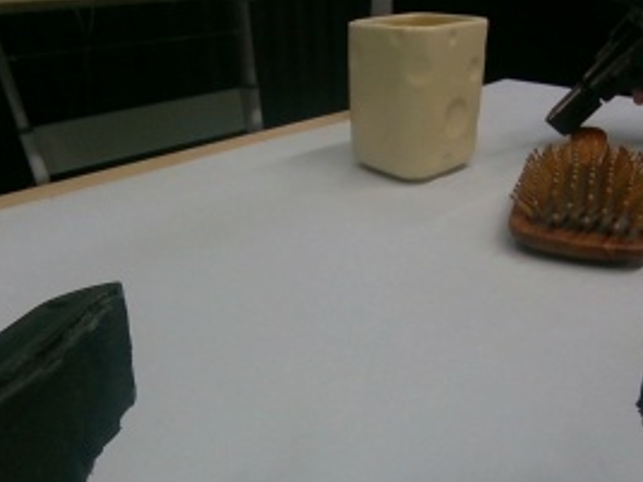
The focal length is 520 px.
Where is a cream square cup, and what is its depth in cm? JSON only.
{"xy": [418, 51], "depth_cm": 35.2}
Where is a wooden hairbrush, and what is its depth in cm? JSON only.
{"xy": [591, 207], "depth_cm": 29.3}
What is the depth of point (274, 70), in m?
2.177
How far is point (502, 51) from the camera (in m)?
1.418
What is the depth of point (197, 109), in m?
1.820
